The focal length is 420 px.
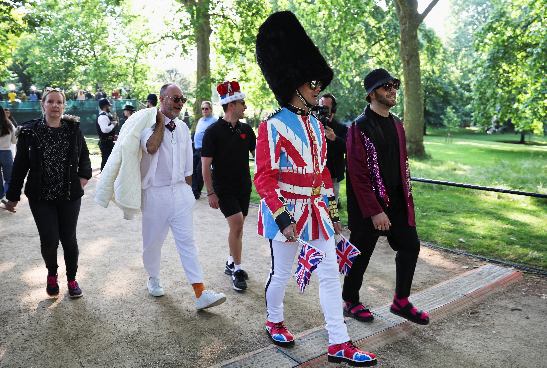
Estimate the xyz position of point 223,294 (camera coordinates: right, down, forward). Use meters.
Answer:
(-0.48, 1.05, 3.99)

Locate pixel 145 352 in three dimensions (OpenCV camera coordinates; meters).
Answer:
(-1.00, 1.31, 3.28)

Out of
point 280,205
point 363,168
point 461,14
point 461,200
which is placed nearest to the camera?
point 280,205

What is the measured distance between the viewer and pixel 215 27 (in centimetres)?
1727

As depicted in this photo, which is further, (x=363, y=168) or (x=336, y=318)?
(x=363, y=168)

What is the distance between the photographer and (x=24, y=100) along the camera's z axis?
25312mm

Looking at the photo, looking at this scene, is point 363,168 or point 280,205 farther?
point 363,168

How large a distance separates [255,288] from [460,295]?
216 centimetres

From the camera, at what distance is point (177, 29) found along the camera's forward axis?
15797 millimetres

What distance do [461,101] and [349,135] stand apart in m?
43.4

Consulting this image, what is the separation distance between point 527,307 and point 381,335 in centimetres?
175

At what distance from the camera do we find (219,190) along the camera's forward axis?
475 centimetres

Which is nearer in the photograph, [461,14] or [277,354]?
[277,354]

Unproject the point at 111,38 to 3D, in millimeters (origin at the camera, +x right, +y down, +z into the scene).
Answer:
(-13238, -11837, 34312)

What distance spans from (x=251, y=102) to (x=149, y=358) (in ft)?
105

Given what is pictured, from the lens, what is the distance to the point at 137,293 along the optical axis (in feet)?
14.5

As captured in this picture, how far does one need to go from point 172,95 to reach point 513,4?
18583mm

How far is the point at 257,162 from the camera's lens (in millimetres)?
3109

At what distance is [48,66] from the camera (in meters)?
34.7

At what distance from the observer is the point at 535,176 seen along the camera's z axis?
1290 centimetres

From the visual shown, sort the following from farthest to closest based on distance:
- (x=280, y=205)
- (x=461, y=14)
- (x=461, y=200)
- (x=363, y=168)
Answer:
(x=461, y=14) → (x=461, y=200) → (x=363, y=168) → (x=280, y=205)

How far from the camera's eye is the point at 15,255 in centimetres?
551

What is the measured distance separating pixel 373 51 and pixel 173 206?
22000 millimetres
